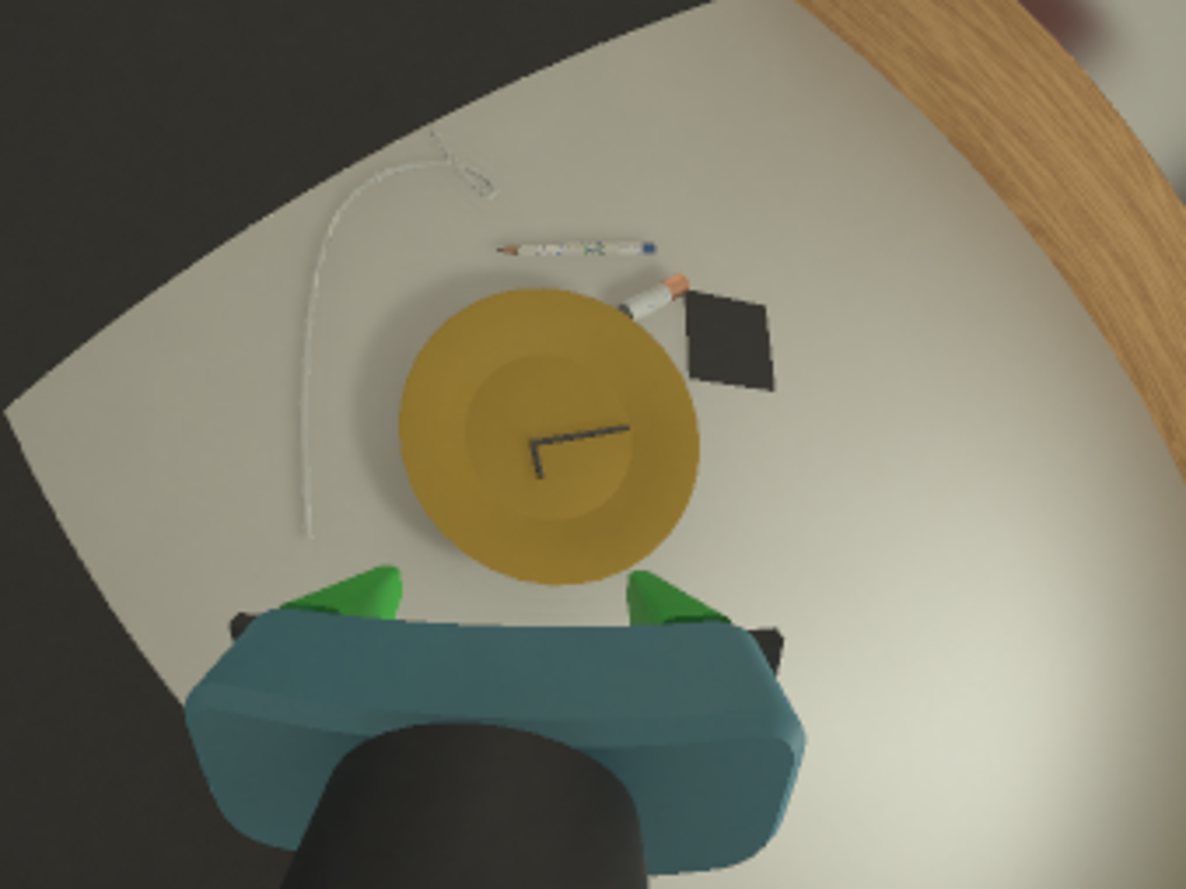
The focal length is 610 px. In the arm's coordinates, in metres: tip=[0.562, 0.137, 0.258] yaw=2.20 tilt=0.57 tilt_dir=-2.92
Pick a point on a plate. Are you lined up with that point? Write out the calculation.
Plate: at (547, 390)
Spot straight below the gripper: (442, 600)
Gap right in the picture ~ 0.066 m
Gap up in the picture ~ 0.151 m
Picture right, in the arm's axes = (cos(yaw), sin(yaw)) = (cos(2.20), sin(2.20)) = (-0.589, 0.808)
Picture up, in the arm's axes = (-sin(yaw), cos(yaw)) = (-0.808, -0.589)
Move = gap right * picture right + gap up * picture up = 0.066 * (-0.589, 0.808) + 0.151 * (-0.808, -0.589) = (-0.161, -0.036) m
Target = tip + move = (0.562, 0.137) + (-0.161, -0.036) = (0.401, 0.101) m
Length of the move = sqrt((-0.161)**2 + (-0.036)**2) = 0.165 m
Lined up (within 0.02 m)? 0.165 >= 0.02, so no
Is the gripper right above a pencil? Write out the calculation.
Pencil: at (579, 250)
Spot straight below the gripper: (442, 600)
Gap right in the picture ~ 0.092 m
Gap up in the picture ~ 0.272 m
Picture right, in the arm's axes = (cos(yaw), sin(yaw)) = (cos(2.20), sin(2.20)) = (-0.589, 0.808)
Picture up, in the arm's axes = (-sin(yaw), cos(yaw)) = (-0.808, -0.589)
Move = gap right * picture right + gap up * picture up = 0.092 * (-0.589, 0.808) + 0.272 * (-0.808, -0.589) = (-0.274, -0.086) m
Target = tip + move = (0.562, 0.137) + (-0.274, -0.086) = (0.288, 0.051) m
Length of the move = sqrt((-0.274)**2 + (-0.086)**2) = 0.287 m
Lined up (within 0.02 m)? 0.287 >= 0.02, so no
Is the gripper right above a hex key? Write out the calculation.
Hex key: at (568, 439)
Spot straight below the gripper: (442, 600)
Gap right in the picture ~ 0.082 m
Gap up in the picture ~ 0.114 m
Picture right, in the arm's axes = (cos(yaw), sin(yaw)) = (cos(2.20), sin(2.20)) = (-0.589, 0.808)
Picture up, in the arm's axes = (-sin(yaw), cos(yaw)) = (-0.808, -0.589)
Move = gap right * picture right + gap up * picture up = 0.082 * (-0.589, 0.808) + 0.114 * (-0.808, -0.589) = (-0.140, -0.001) m
Target = tip + move = (0.562, 0.137) + (-0.140, -0.001) = (0.422, 0.136) m
Length of the move = sqrt((-0.140)**2 + (-0.001)**2) = 0.140 m
Lined up (within 0.02 m)? 0.140 >= 0.02, so no
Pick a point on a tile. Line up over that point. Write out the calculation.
Tile: at (729, 341)
Spot straight below the gripper: (442, 600)
Gap right in the picture ~ 0.225 m
Gap up in the picture ~ 0.209 m
Picture right, in the arm's axes = (cos(yaw), sin(yaw)) = (cos(2.20), sin(2.20)) = (-0.589, 0.808)
Picture up, in the arm's axes = (-sin(yaw), cos(yaw)) = (-0.808, -0.589)
Move = gap right * picture right + gap up * picture up = 0.225 * (-0.589, 0.808) + 0.209 * (-0.808, -0.589) = (-0.301, 0.059) m
Target = tip + move = (0.562, 0.137) + (-0.301, 0.059) = (0.261, 0.196) m
Length of the move = sqrt((-0.301)**2 + 0.059**2) = 0.307 m
Lined up to begin with (within 0.02 m)? 0.307 >= 0.02, so no
